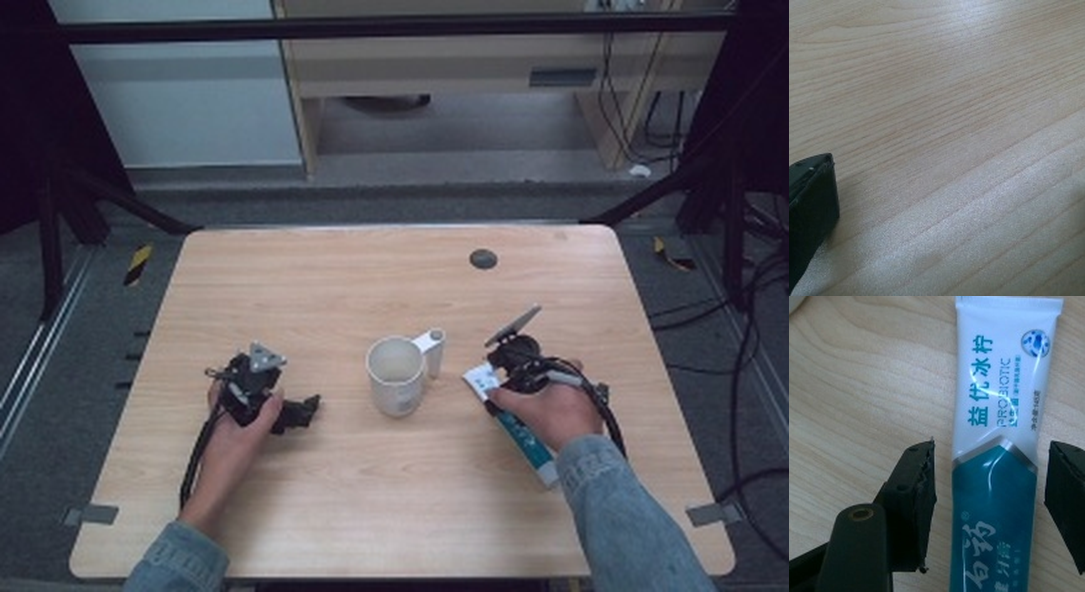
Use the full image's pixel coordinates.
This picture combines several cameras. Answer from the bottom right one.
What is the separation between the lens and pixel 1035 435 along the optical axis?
11.3cm

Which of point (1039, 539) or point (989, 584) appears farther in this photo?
point (1039, 539)

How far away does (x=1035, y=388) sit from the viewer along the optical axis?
11.3 centimetres

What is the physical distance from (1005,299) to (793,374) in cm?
10.2

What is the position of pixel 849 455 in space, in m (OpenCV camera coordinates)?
(-0.040, 0.005, 0.139)

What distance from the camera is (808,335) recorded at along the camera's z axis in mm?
142

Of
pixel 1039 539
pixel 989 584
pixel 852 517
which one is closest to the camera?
pixel 852 517

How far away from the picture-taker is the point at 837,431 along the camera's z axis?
0.460 ft

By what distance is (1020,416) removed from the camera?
0.112 metres

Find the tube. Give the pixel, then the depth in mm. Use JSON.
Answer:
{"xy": [998, 419], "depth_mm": 113}

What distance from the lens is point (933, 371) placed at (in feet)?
0.441

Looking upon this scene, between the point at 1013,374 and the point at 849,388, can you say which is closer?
the point at 1013,374

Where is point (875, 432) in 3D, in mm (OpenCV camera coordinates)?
(-28, -5, 138)

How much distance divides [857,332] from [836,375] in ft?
0.073

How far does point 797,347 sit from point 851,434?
48 mm

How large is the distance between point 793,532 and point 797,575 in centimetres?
8.9

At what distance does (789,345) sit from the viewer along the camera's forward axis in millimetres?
143

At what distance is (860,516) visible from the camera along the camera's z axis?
2.76 inches
